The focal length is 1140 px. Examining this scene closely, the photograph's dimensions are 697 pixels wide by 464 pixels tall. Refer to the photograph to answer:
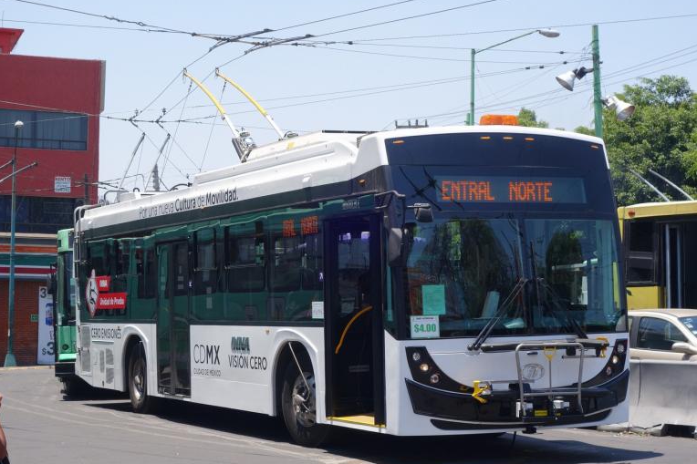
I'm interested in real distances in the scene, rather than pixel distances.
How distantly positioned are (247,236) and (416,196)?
140 inches

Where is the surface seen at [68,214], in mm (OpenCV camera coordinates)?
(-11580, -718, 47398)

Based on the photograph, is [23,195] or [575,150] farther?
[23,195]

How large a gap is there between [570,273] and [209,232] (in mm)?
5606

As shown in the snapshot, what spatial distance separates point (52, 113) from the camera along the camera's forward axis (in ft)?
154

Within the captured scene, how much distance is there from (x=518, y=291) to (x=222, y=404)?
520 cm

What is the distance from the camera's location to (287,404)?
13.1 metres

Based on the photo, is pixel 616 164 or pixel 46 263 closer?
pixel 46 263

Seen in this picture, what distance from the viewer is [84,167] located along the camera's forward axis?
47306 millimetres

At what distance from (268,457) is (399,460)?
1418 mm

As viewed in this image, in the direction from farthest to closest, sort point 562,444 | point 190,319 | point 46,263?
point 46,263 → point 190,319 → point 562,444

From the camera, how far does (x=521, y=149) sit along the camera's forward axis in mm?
11611

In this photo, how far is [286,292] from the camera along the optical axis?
1301 centimetres

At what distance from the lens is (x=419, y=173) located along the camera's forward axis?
11.2 metres

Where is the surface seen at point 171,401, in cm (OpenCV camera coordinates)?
(-293, 280, 1889)

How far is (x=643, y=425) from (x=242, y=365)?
5.21 meters

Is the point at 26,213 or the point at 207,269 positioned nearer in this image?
the point at 207,269

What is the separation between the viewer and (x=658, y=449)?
12.6m

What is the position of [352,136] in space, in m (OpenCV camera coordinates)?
(0.05, -1.08, 12.91)

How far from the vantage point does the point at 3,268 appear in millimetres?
43926

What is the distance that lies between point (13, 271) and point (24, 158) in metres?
6.61

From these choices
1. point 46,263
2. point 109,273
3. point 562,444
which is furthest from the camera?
point 46,263

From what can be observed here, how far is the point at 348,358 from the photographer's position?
39.8 feet
